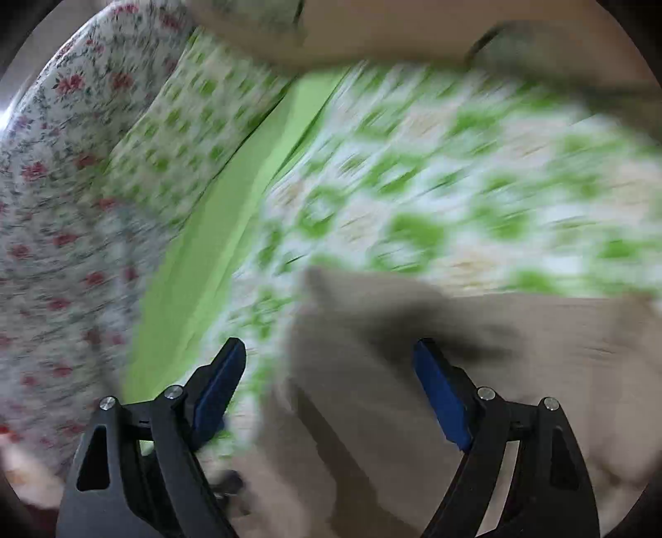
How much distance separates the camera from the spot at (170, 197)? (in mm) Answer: 393 mm.
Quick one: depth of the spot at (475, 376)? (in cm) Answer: 9.5 cm.
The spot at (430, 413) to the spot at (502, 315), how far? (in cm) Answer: 5.7 cm.
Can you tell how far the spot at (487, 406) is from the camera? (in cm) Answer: 6.1 cm.
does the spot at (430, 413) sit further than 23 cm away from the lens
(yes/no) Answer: No.
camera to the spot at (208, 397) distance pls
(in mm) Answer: 69 mm.
